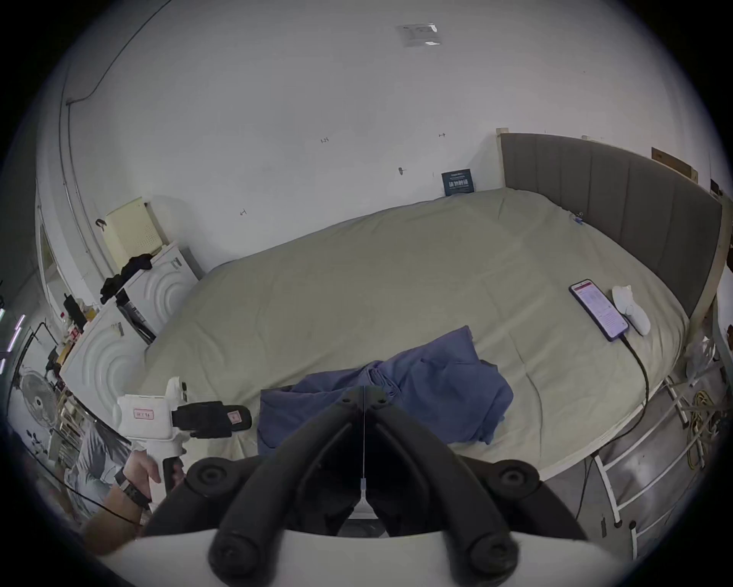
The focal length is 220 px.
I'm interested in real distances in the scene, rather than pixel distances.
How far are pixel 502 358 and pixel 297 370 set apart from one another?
387 millimetres

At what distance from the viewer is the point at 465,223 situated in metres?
0.70

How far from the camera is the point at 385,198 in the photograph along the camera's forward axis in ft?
3.74

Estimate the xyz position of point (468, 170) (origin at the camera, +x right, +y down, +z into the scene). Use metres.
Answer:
(0.575, -0.699, 1.013)

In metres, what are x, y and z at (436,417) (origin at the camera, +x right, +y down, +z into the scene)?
(0.087, 0.153, 0.233)

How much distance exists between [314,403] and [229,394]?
0.28m

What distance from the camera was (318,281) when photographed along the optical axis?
2.216 ft

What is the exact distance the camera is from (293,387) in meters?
0.36

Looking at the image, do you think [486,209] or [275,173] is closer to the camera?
[486,209]

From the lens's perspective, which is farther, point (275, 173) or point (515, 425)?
point (275, 173)

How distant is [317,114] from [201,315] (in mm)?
1129

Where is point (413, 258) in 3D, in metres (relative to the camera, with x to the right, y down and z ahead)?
(0.138, -0.105, 0.620)

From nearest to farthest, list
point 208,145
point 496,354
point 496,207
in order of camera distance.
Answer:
point 496,354, point 496,207, point 208,145

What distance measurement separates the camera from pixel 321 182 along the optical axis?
108.4 centimetres

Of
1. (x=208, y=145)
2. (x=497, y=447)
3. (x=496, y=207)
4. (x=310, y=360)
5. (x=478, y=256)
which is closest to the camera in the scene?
(x=497, y=447)

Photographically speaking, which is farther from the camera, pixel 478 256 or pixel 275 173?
pixel 275 173

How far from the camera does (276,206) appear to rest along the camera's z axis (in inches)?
45.61

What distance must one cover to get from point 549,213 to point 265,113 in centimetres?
140.7

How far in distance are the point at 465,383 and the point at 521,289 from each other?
294mm

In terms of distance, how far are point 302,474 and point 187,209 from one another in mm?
1775

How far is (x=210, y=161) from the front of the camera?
94.8 cm

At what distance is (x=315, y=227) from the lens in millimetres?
1240

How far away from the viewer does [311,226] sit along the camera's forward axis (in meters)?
1.24
